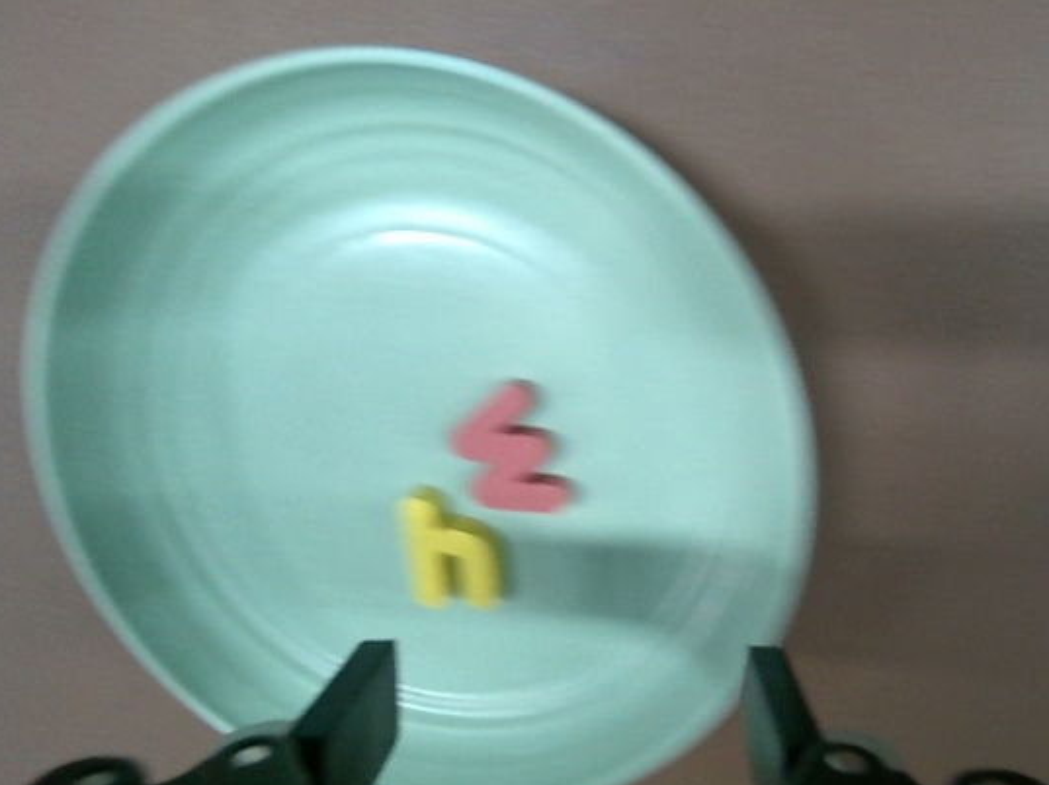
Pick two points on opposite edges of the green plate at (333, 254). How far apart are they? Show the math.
Actual size ≈ 19.9 cm
Edge pixels: (46, 254), (796, 597)
Apparent size = √((796 - 46)² + (597 - 254)²) = 825 px
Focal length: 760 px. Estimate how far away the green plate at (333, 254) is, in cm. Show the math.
Distance from the camera = focal length · actual size / apparent size = 760 · 19.9 / 825 = 18.3 cm
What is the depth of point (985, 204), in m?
0.17
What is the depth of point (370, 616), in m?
0.23
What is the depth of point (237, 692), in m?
0.22
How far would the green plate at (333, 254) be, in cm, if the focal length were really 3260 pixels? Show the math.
Distance from the camera = focal length · actual size / apparent size = 3260 · 19.9 / 825 = 78.6 cm
